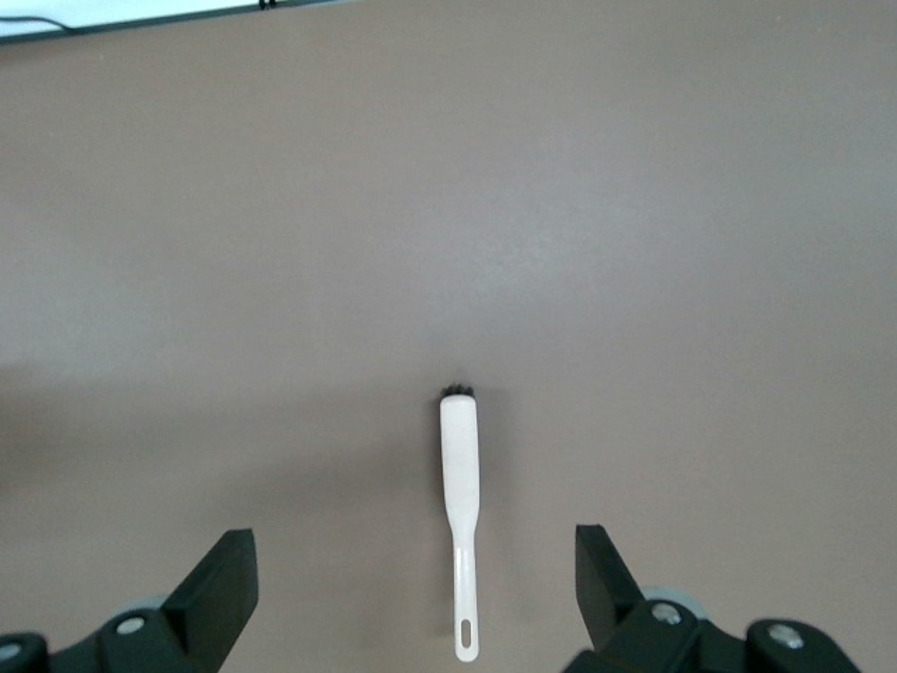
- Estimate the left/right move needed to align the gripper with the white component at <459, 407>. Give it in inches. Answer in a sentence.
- Measured sideways from the fingers, the position of the white component at <459, 407> is 0.9 in right.
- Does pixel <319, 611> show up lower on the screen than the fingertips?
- Yes.
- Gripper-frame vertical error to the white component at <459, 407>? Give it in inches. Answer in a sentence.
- The up/down offset of the white component at <459, 407> from the tool axis, in the gripper's frame, is 2.4 in down.
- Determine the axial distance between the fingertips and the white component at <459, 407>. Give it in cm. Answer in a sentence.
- The fingertips would draw even with the white component at <459, 407> after a forward move of 41.4 cm.
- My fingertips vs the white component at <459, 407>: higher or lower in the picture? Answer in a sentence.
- The fingertips are lower in the picture.
